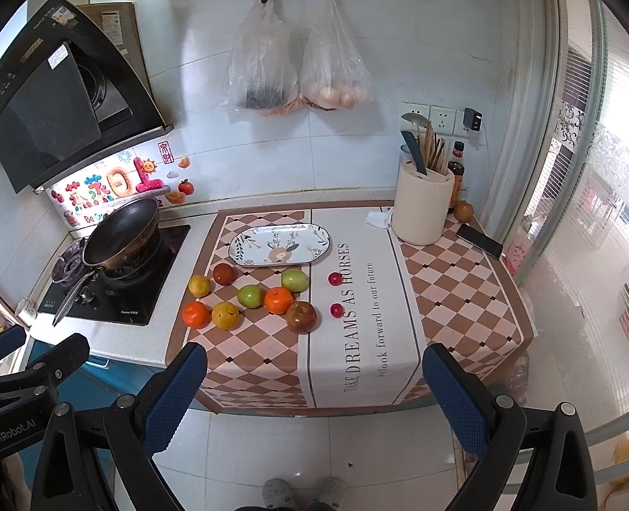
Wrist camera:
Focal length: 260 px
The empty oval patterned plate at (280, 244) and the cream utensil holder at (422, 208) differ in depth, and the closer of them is the cream utensil holder.
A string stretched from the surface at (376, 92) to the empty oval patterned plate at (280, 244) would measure 52 centimetres.
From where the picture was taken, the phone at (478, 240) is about 70 centimetres away.
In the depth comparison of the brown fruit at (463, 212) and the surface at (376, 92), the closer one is the surface at (376, 92).
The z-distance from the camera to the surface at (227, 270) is 63 centimetres.
